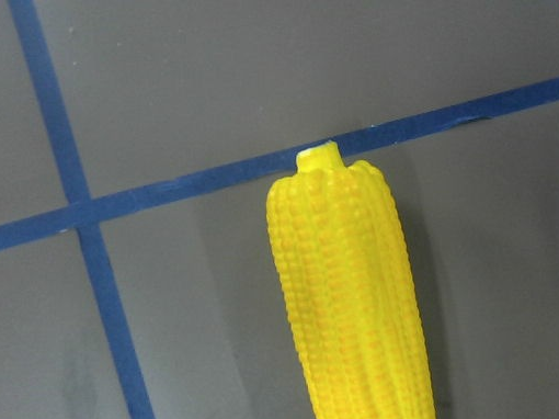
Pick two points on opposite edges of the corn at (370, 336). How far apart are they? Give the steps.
Actual span ≈ 4.7 cm
Endpoints: (298, 354), (419, 325)
Span in pixels = √((419 - 298)² + (354 - 325)²) = 124 px
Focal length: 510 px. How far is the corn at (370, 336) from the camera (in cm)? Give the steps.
Distance = focal length × actual span / span in pixels = 510 × 4.7 / 124 = 19.3 cm
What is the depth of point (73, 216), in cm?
21.3
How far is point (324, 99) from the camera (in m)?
0.220
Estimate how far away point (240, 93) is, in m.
0.217
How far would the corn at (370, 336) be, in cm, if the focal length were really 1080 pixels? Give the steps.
Distance = focal length × actual span / span in pixels = 1080 × 4.7 / 124 = 40.9 cm
